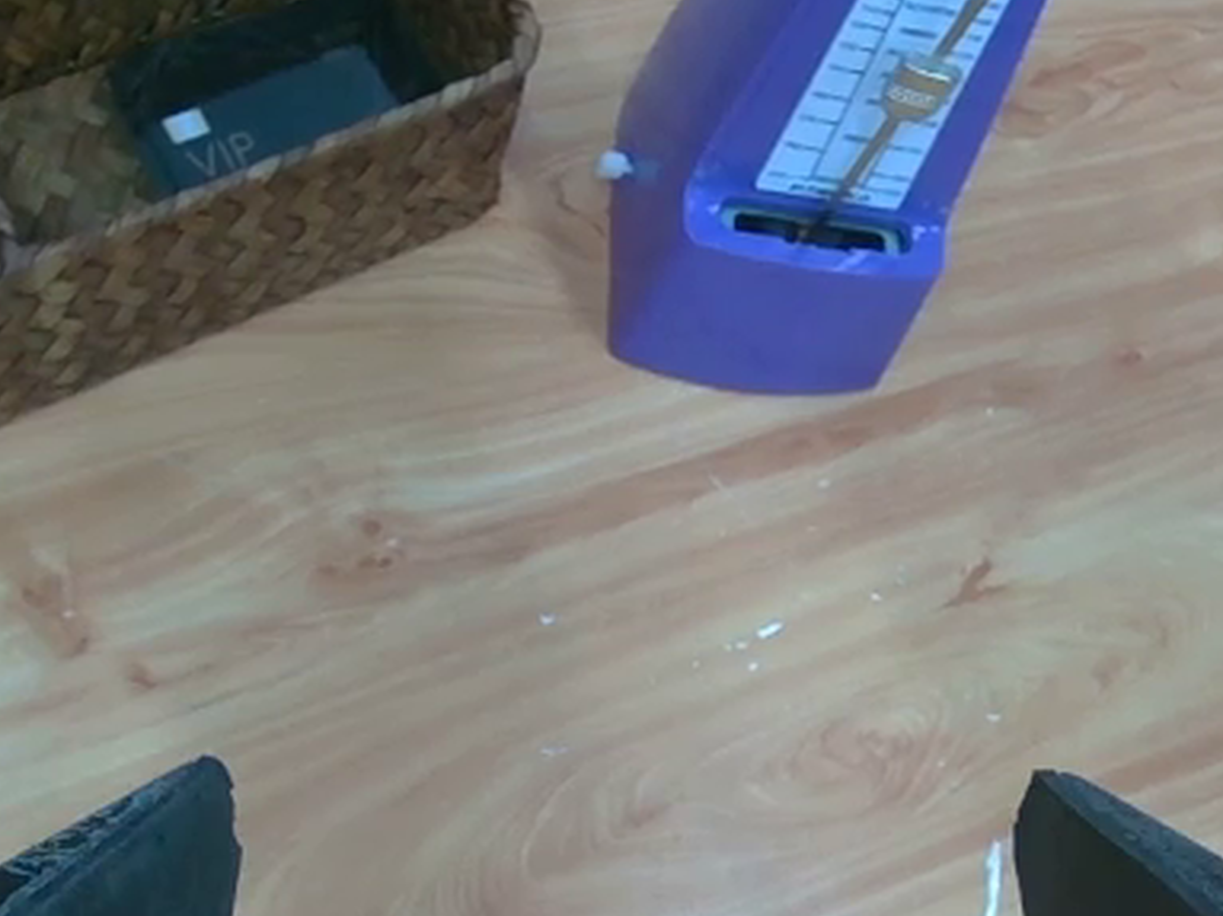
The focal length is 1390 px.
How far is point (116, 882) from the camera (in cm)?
11.4
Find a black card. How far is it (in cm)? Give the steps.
Pixel: (269, 81)
Edges: (136, 130), (404, 27)
Apparent span = sqrt((404 - 136)**2 + (130 - 27)**2) = 287 px
Actual span ~ 9.0 cm
Distance = focal length * actual span / apparent span = 1390 * 9.0 / 287 = 43.6 cm
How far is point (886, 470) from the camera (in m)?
0.456
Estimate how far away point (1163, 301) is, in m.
0.502
